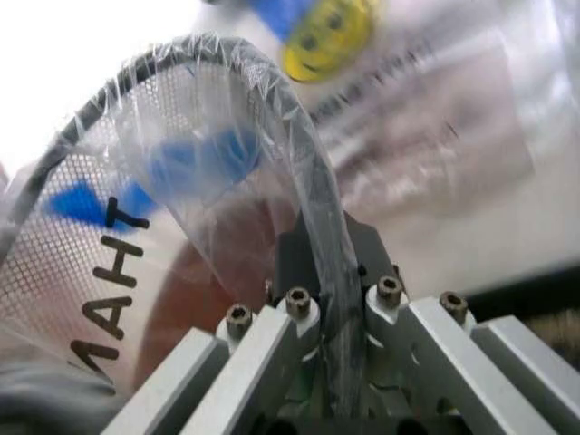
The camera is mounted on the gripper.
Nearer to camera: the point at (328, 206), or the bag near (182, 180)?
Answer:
Should be the point at (328, 206).
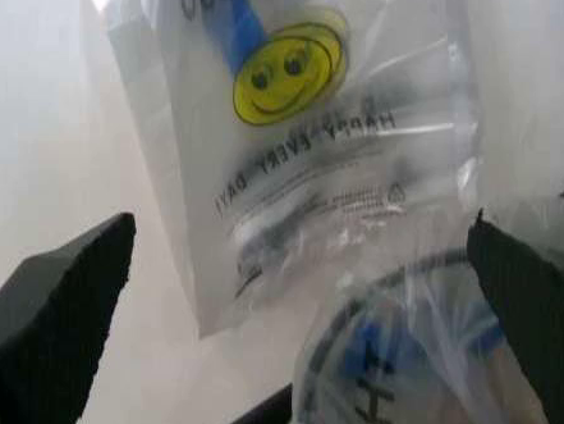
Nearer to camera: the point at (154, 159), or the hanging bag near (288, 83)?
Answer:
Should be the point at (154, 159).
